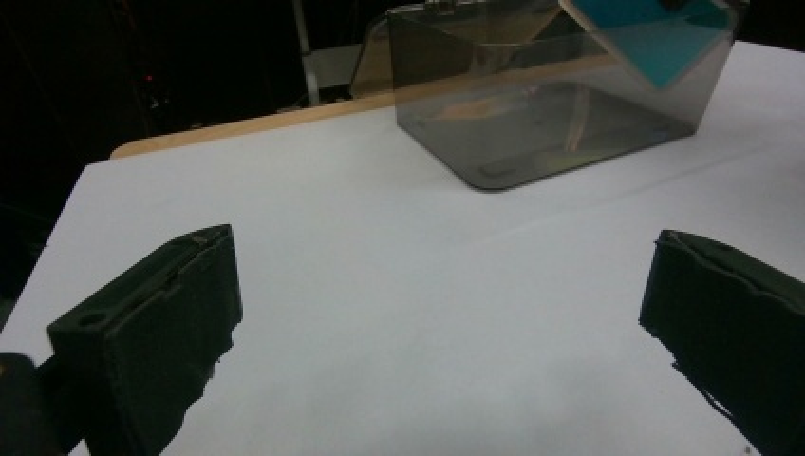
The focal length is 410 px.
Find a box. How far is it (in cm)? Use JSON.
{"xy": [534, 95], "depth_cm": 25.9}
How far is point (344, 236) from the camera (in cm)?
26.1
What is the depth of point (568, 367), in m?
0.177
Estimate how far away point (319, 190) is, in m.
0.306
